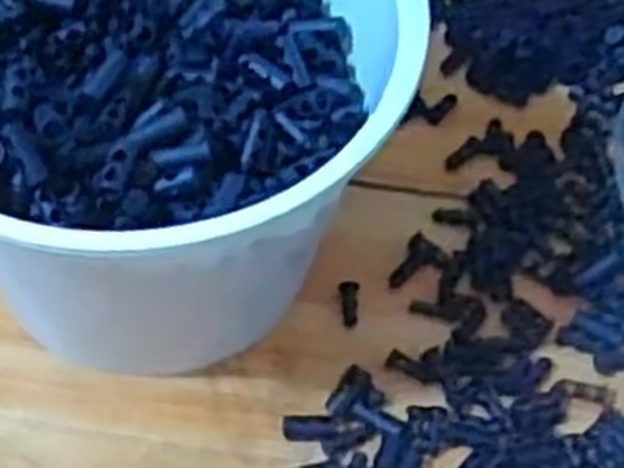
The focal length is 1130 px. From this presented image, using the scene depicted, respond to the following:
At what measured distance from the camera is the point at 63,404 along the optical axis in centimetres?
37.9

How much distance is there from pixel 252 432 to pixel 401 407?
0.051m

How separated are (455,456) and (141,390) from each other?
0.107 m

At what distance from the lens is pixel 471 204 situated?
17.20 inches

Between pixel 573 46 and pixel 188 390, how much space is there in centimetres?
21.5

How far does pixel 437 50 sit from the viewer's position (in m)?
0.484

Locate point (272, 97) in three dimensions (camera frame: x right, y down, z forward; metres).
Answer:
(-0.013, -0.042, 0.358)

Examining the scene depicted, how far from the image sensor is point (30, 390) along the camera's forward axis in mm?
381

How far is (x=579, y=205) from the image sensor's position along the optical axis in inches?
17.18

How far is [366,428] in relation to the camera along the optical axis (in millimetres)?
378

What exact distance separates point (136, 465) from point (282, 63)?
0.139 meters

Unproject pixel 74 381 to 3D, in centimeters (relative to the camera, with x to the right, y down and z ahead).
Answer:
(-8.3, 5.1, 38.3)

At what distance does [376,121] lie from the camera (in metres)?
0.315

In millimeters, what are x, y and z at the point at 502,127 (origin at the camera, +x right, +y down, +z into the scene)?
(73, -41, 461)

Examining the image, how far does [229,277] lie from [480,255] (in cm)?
11.1

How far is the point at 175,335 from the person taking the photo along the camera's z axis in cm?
37.3

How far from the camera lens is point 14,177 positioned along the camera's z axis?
315 mm
